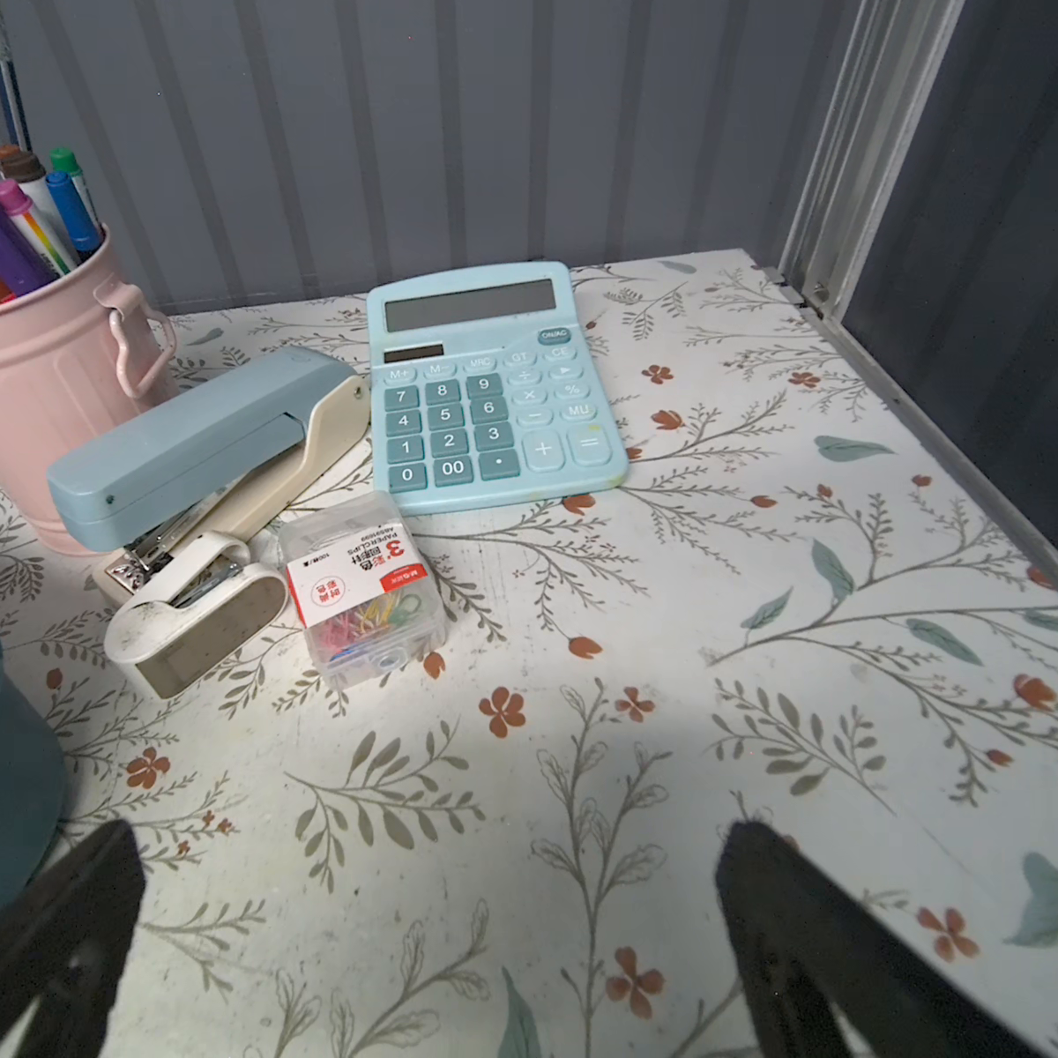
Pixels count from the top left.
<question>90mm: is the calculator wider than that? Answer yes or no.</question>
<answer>yes</answer>
